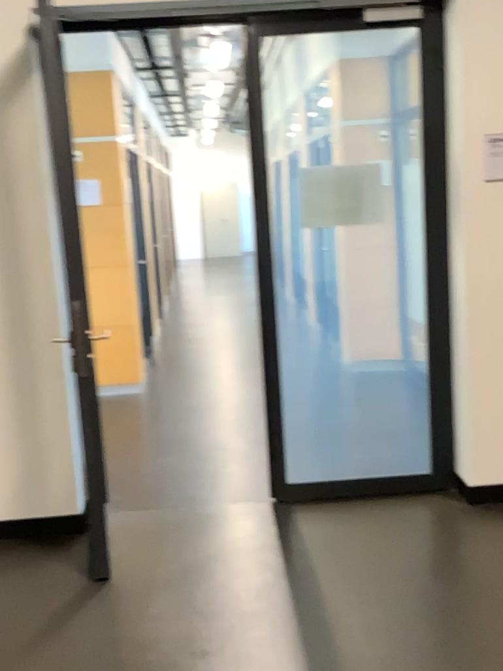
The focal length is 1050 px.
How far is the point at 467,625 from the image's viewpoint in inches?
148

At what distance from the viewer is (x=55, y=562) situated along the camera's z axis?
4.70m

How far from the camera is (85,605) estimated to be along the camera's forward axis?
4165mm

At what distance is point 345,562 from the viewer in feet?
14.7

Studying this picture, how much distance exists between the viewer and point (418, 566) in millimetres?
4383
